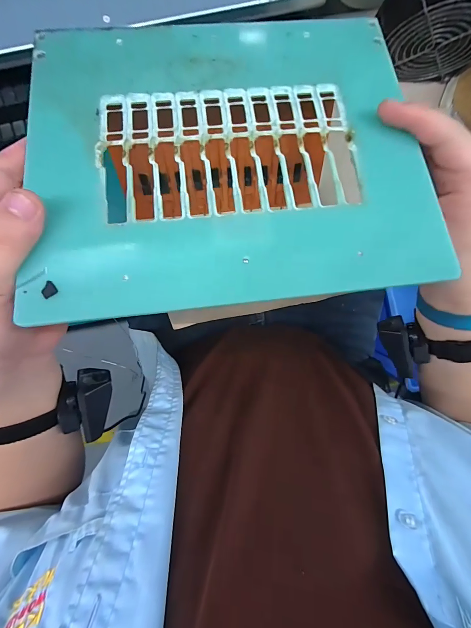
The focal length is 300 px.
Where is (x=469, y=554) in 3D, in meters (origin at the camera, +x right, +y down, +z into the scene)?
(0.135, 0.138, 0.178)

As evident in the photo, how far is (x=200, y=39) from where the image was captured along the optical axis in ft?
0.673

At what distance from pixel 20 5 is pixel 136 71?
0.208 m

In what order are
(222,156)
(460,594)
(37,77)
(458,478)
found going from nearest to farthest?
1. (460,594)
2. (37,77)
3. (458,478)
4. (222,156)

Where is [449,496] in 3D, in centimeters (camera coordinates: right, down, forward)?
(14.5, 12.2, 20.5)

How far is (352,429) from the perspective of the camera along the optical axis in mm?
255

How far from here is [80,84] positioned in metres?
0.192

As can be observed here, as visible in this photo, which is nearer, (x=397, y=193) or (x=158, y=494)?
(x=397, y=193)

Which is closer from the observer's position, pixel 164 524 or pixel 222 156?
pixel 164 524

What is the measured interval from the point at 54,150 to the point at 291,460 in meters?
0.268

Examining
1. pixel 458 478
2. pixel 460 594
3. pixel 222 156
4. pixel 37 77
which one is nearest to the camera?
pixel 460 594

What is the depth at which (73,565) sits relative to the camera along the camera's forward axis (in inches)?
7.68

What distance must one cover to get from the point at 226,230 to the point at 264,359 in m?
0.218

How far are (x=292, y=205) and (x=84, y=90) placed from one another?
162mm

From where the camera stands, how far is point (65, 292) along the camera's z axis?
0.167 metres

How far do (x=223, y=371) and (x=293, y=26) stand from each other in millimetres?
327

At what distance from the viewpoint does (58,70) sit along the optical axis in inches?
7.69

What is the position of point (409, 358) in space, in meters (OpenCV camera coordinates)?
(0.192, 0.048, 0.325)

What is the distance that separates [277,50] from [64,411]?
0.335 meters

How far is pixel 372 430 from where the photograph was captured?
0.839 feet

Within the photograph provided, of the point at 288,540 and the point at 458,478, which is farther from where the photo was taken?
the point at 458,478

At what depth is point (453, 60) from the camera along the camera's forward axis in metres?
0.311

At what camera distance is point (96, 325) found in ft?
1.360
